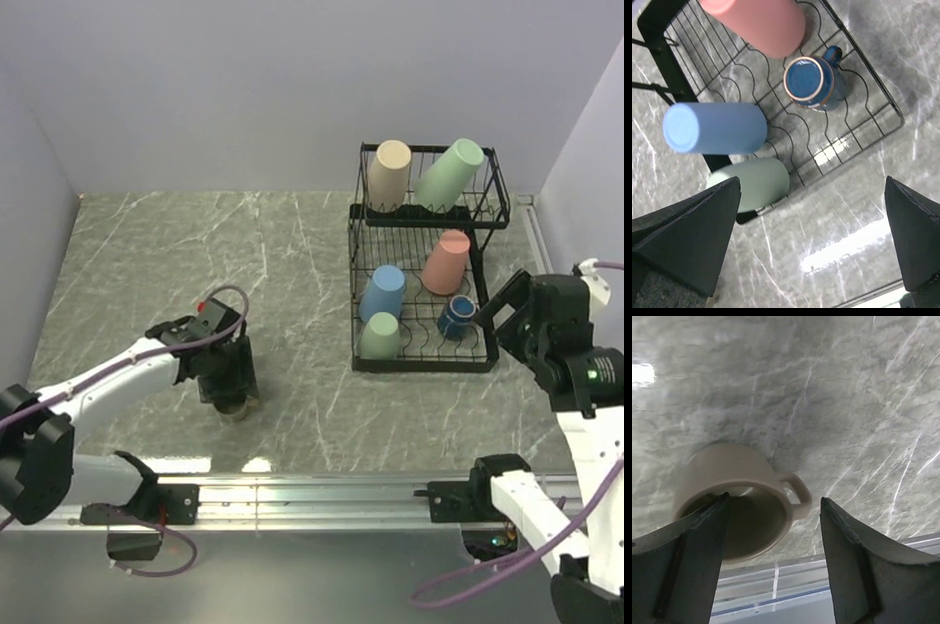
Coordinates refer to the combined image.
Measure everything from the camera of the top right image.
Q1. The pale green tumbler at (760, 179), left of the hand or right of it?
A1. left

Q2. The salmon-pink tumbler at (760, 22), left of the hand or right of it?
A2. left

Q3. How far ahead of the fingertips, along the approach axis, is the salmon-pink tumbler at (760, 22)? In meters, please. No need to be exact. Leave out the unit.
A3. 0.23

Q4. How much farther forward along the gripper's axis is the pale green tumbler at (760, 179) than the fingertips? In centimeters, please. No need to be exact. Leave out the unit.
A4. 11

